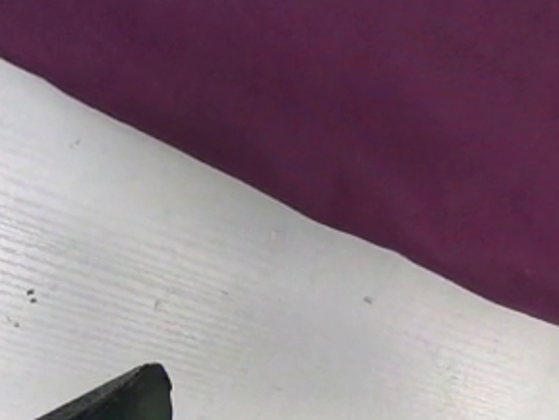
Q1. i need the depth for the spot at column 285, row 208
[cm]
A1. 26.4 centimetres

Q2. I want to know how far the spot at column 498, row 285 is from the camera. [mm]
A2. 259 millimetres

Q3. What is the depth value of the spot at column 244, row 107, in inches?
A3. 9.7 inches

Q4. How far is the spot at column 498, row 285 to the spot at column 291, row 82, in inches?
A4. 3.9 inches

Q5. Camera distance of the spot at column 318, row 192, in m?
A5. 0.253 metres

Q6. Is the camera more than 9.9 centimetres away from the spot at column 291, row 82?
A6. Yes

